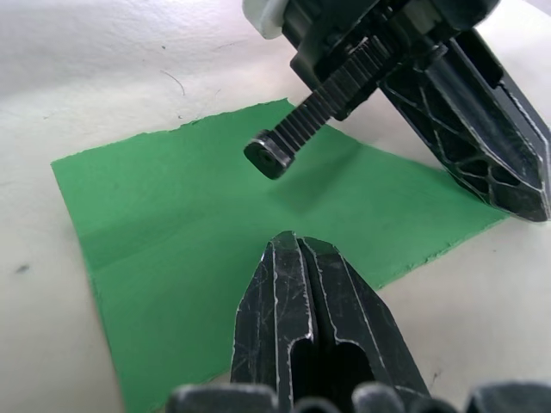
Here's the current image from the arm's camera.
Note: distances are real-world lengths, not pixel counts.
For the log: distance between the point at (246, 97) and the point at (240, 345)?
11cm.
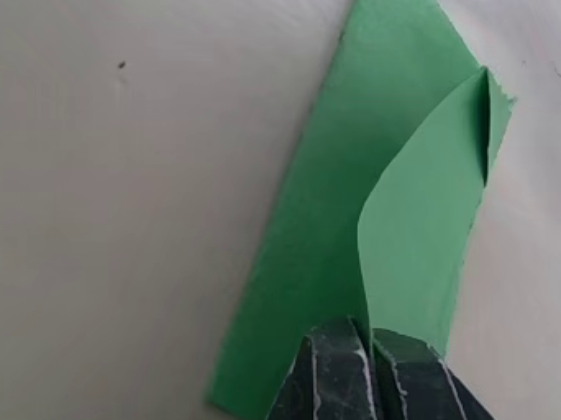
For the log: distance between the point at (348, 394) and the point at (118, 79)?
7cm.
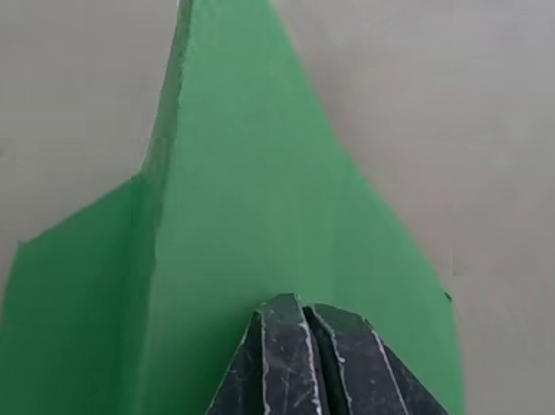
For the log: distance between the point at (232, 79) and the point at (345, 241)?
4cm.
